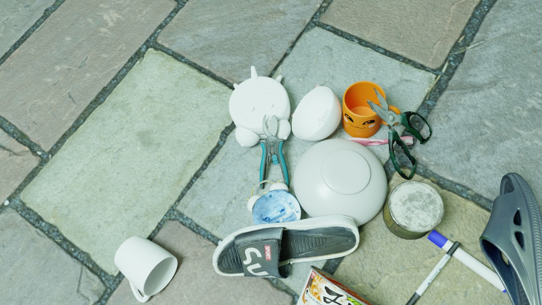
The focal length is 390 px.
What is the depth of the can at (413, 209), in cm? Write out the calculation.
Edge pixels: (383, 210), (444, 209)
Actual size parallel to the image plane ≈ 10.7 cm
Apparent size = √((444 - 383)² + (210 - 209)²) = 61 px
Distance from the camera = focal length × actual size / apparent size = 390 × 10.7 / 61 = 68.4 cm
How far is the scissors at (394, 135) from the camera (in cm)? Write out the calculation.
Edge pixels: (373, 88), (410, 179)
Actual size parallel to the image plane ≈ 17.7 cm
Apparent size = √((410 - 373)² + (179 - 88)²) = 98 px
Distance from the camera = focal length × actual size / apparent size = 390 × 17.7 / 98 = 70.4 cm
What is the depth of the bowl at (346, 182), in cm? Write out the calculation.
Edge pixels: (292, 182), (387, 182)
Actual size parallel to the image plane ≈ 17.3 cm
Apparent size = 387 - 292 = 95 px
Distance from the camera = focal length × actual size / apparent size = 390 × 17.3 / 95 = 71.0 cm
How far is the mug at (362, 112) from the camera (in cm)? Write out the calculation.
Edge pixels: (363, 80), (363, 137)
Actual size parallel to the image plane ≈ 11.0 cm
Apparent size = 137 - 80 = 57 px
Distance from the camera = focal length × actual size / apparent size = 390 × 11.0 / 57 = 75.3 cm
